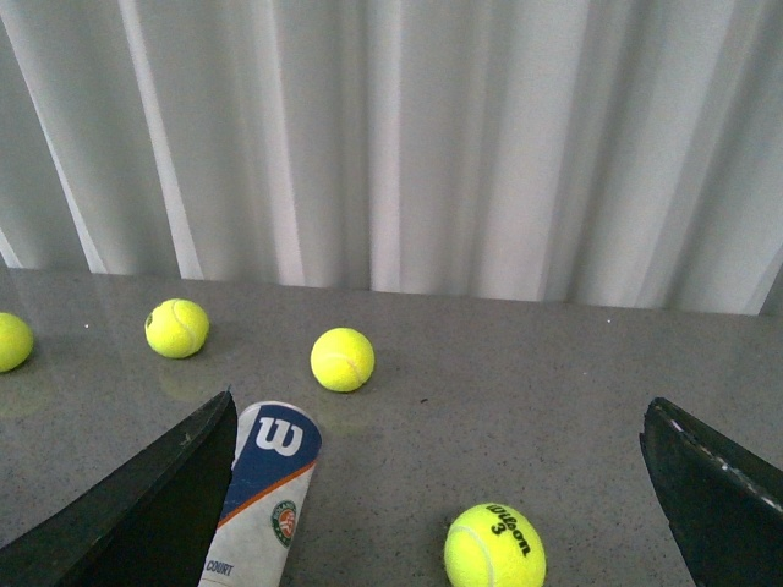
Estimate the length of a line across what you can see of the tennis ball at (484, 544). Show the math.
Real size ≈ 6.6 cm
Opposite edges: (444, 544), (542, 544)
Size in pixels = 542 − 444 = 98 px
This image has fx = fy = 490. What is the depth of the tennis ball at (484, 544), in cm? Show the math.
Distance = focal length × real size ÷ size in pixels = 490 × 6.6 ÷ 98 = 33.0 cm
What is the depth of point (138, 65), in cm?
57.9
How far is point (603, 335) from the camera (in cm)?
64.9
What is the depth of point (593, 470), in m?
0.449
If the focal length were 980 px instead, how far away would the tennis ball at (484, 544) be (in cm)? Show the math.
Distance = focal length × real size ÷ size in pixels = 980 × 6.6 ÷ 98 = 66.0 cm
